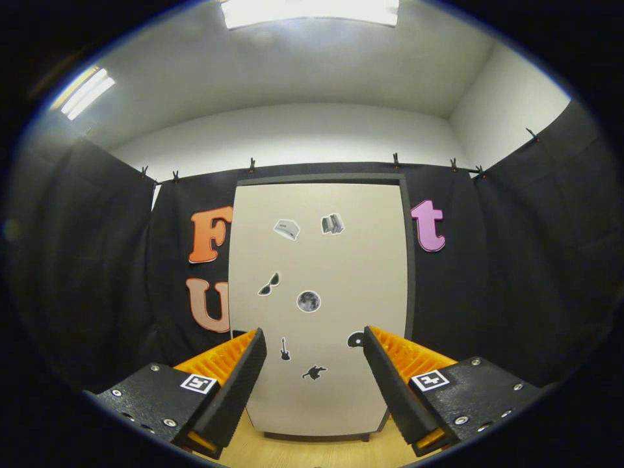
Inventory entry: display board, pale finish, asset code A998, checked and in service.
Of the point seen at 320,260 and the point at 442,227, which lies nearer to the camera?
the point seen at 320,260

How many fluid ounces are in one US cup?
8 fluid ounces

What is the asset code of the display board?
A998

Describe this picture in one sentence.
A fisheye view past two gripper fingers shows a pale board with small black-and-white pictures on it, in front of black curtains with colourful letters.

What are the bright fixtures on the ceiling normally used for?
They are used to light the room.

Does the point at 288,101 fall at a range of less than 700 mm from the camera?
nope

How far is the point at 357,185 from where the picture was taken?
340 mm

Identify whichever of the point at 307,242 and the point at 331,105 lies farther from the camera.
the point at 331,105

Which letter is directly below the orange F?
The letter U

